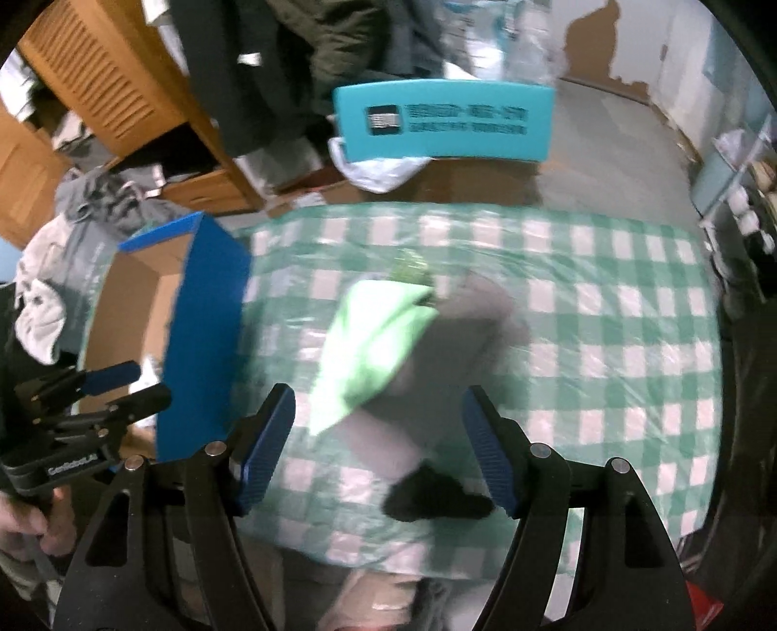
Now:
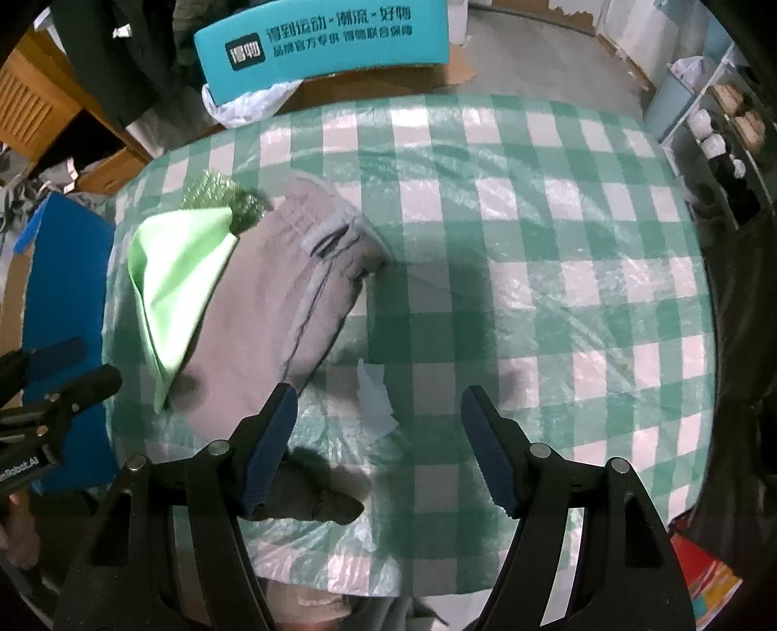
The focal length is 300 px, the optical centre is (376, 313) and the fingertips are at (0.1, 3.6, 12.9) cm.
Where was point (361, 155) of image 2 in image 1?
[502, 253]
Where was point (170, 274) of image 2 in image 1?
[377, 330]
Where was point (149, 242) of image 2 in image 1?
[355, 299]
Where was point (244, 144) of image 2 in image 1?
[404, 221]
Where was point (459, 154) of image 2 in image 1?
[567, 262]
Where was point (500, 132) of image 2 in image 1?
[596, 247]
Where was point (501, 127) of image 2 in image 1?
[596, 243]
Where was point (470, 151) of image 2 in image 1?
[575, 261]
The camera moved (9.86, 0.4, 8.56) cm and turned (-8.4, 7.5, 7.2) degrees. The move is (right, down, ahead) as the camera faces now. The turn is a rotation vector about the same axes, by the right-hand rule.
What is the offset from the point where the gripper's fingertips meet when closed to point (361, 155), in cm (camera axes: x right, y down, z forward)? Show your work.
In image 1: (502, 253)
Lens distortion: too large to triangulate
Estimated depth: about 21.9 cm
Right of the camera: about -1.2 cm
Down from the camera: about -12.8 cm
Offset = (right, down, depth) - fingertips = (-1.2, -12.8, 21.9) - (0.1, 3.6, 12.9) = (-1.3, -16.4, 9.0) cm
Between the fingers? no
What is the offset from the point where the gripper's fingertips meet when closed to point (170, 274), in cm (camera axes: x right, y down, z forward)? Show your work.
In image 1: (377, 330)
Lens distortion: too large to triangulate
Estimated depth: about 15.6 cm
Right of the camera: about -13.0 cm
Down from the camera: about -2.5 cm
Offset = (right, down, depth) - fingertips = (-13.0, -2.5, 15.6) - (0.1, 3.6, 12.9) = (-13.1, -6.1, 2.7) cm
Between the fingers? no
